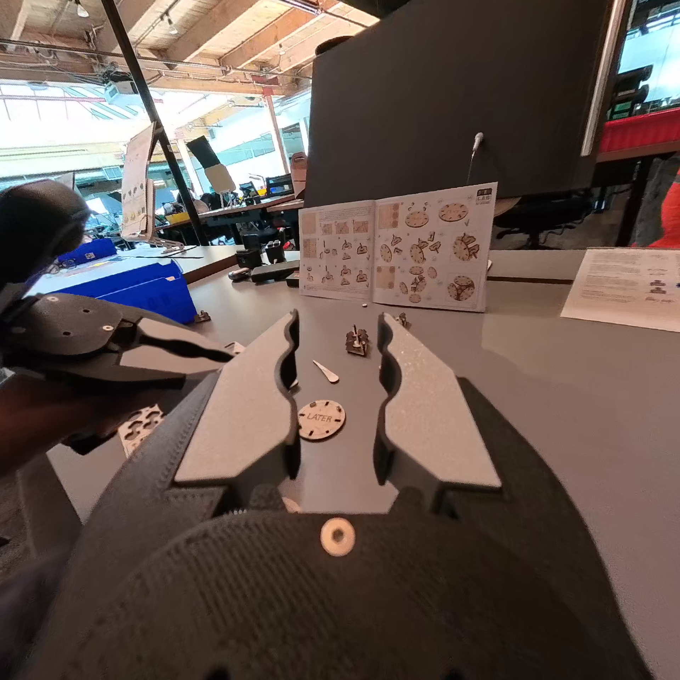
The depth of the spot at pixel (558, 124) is 0.34 metres.
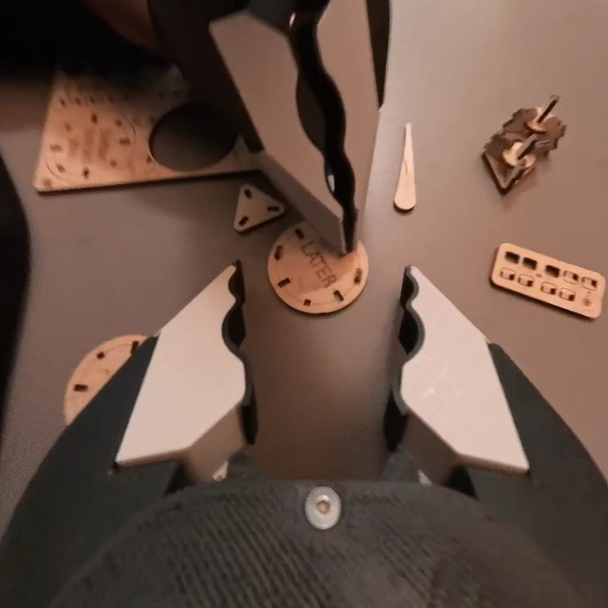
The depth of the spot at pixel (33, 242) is 0.18 metres.
